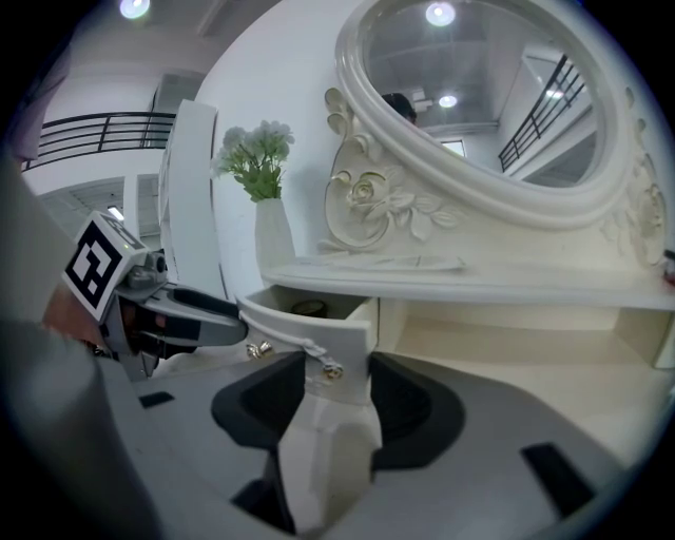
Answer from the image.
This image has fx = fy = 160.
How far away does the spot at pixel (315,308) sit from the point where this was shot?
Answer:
182 millimeters
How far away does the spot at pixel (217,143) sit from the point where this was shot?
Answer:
617 millimeters
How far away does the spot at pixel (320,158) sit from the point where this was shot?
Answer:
306 millimeters
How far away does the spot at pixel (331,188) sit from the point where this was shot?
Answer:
252 millimeters
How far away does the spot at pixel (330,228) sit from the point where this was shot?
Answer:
270 millimeters
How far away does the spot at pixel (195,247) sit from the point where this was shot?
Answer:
687 millimeters
